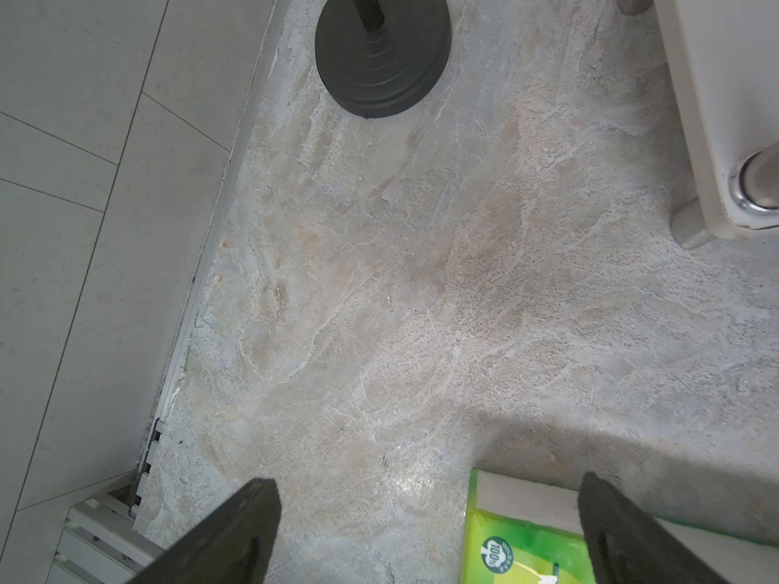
gripper centering move for the black stand @ 382,45	0.037 meters left, 0.138 meters up.
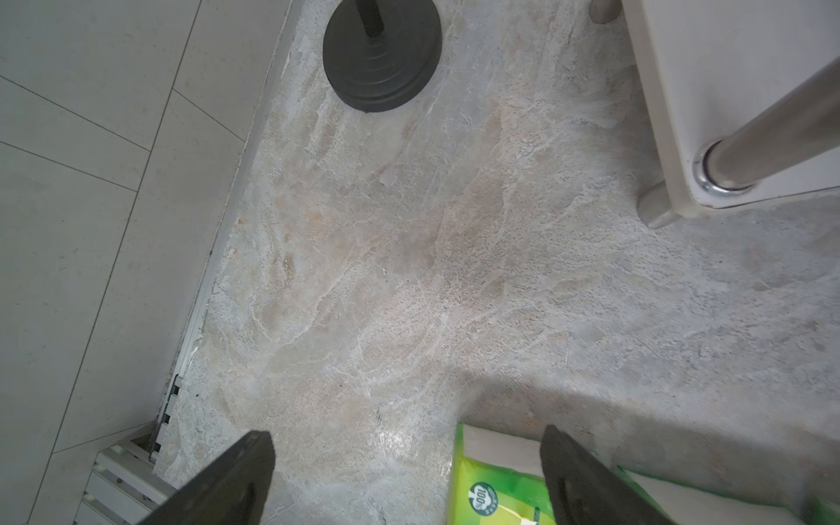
gripper centering move for the black stand @ 383,39	0.022 meters left, 0.143 meters up.
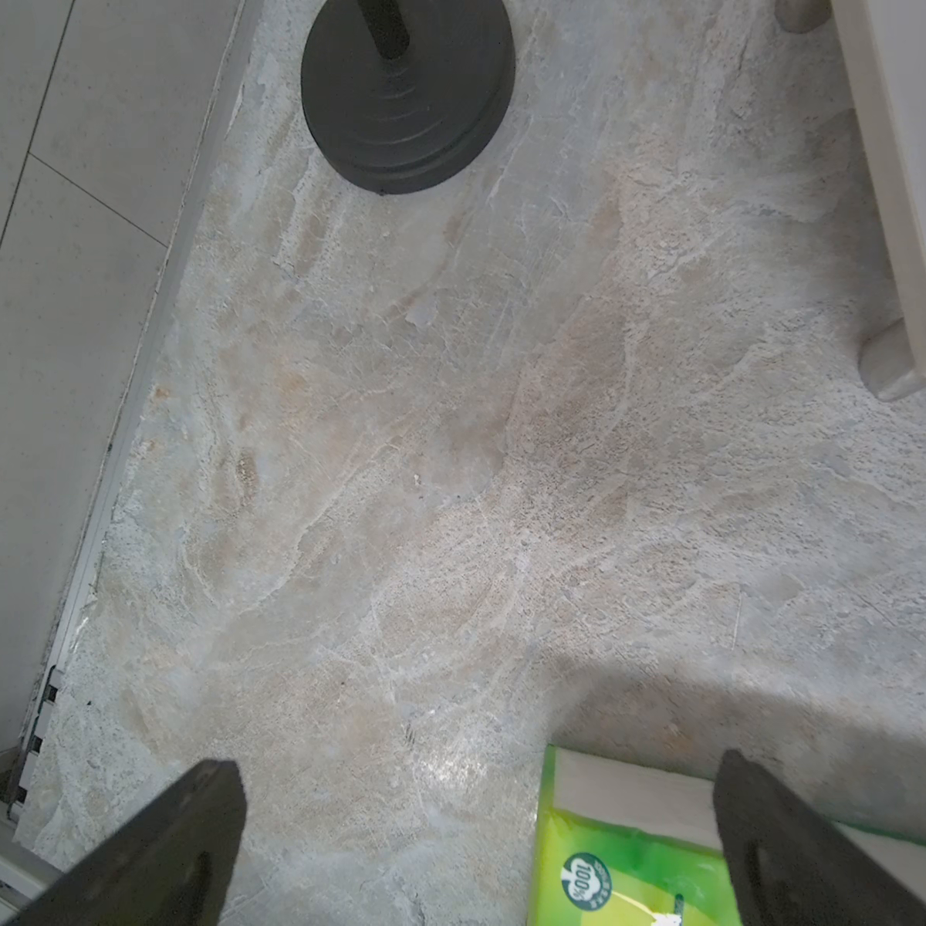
gripper centering move for the black stand @ 406,79	0.037 meters left, 0.138 meters up.
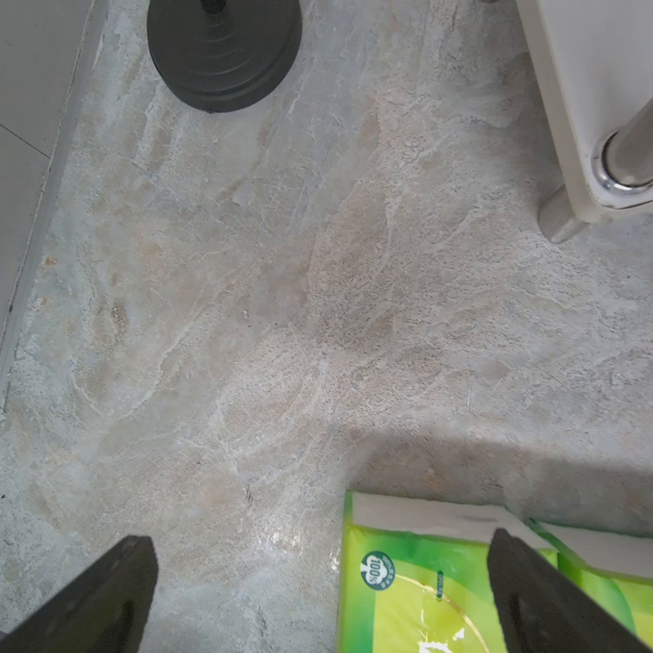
gripper centering move for the black stand @ 223,46	0.068 meters left, 0.143 meters up.
